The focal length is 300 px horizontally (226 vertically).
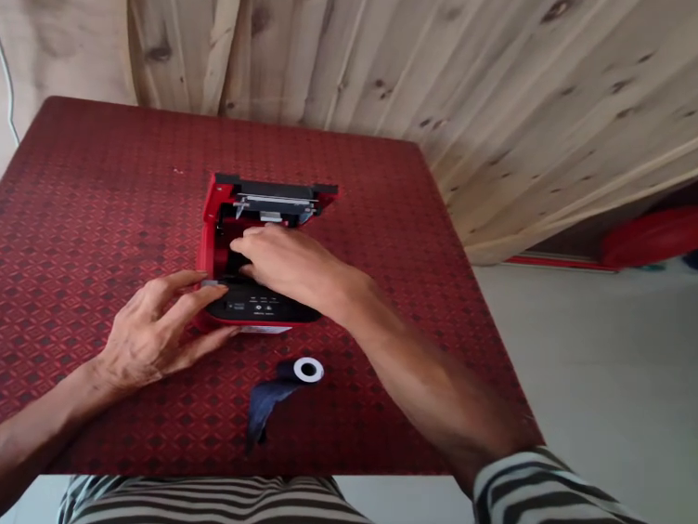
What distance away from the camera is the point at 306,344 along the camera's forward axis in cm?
37.4

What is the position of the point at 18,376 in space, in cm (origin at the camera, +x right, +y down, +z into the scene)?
(-31.0, 15.1, 18.6)

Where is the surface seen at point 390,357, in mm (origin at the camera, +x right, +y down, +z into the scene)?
(31, 98, 261)

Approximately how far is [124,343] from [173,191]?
1.069 ft

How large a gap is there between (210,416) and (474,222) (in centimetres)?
125.5

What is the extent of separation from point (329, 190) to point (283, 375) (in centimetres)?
26.6

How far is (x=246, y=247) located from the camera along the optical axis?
0.265 metres

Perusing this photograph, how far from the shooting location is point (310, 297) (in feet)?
0.816

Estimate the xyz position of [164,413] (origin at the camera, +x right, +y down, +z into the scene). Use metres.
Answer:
(-0.172, 0.205, 0.246)

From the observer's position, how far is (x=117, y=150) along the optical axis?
0.394 m

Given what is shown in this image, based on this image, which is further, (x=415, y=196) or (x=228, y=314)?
(x=415, y=196)

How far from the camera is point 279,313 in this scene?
275mm

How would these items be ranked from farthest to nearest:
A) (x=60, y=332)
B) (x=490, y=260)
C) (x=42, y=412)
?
(x=490, y=260) > (x=60, y=332) > (x=42, y=412)

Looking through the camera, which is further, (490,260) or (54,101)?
(490,260)

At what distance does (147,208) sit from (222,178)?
0.645 feet

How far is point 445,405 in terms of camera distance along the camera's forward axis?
271 millimetres

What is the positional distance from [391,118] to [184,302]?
0.800m

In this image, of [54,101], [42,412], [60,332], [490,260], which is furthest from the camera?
[490,260]

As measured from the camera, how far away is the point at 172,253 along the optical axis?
0.349 m

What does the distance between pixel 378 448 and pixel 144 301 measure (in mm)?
330

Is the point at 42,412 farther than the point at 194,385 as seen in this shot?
No

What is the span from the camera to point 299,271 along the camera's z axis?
251 millimetres

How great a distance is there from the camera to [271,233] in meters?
0.273
